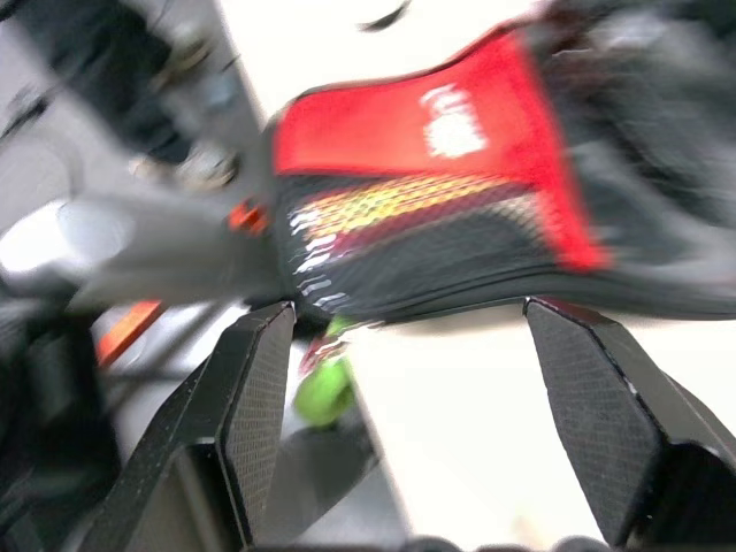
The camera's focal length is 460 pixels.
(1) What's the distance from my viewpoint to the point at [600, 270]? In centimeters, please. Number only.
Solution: 19.2
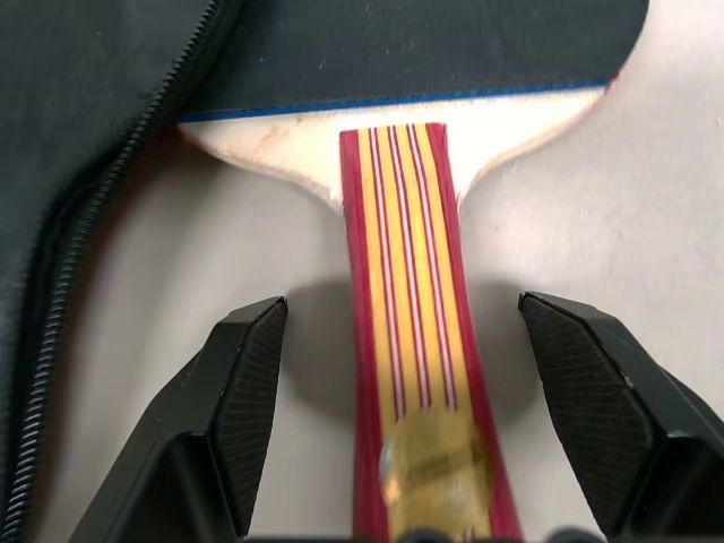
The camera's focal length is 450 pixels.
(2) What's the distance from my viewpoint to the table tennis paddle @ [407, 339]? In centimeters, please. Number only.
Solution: 8.9
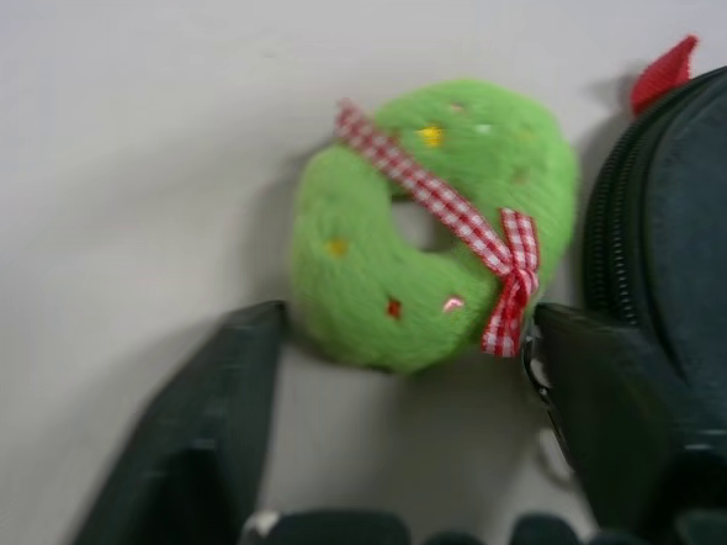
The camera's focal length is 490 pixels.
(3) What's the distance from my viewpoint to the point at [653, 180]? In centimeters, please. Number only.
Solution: 11.0
